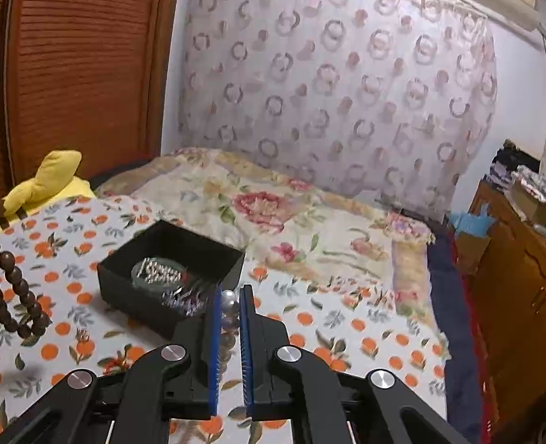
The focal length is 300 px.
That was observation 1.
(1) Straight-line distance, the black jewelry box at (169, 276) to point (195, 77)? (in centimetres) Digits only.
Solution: 213.4
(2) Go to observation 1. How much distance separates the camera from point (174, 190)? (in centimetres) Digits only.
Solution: 111.5
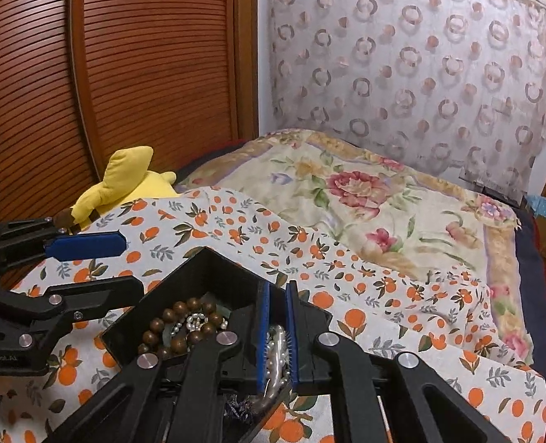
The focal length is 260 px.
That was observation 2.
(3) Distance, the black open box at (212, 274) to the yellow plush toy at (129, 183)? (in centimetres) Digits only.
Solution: 42.7
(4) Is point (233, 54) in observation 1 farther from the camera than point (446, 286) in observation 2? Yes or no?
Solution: Yes
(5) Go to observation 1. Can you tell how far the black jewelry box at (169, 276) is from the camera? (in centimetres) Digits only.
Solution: 35.7
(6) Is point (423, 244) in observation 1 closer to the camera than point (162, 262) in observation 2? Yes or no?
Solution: No
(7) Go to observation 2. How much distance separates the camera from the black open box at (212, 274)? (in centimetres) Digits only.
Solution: 23.2
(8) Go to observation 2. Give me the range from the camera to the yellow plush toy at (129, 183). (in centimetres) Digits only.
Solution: 52.5
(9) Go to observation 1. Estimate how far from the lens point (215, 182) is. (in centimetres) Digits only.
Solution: 130.3
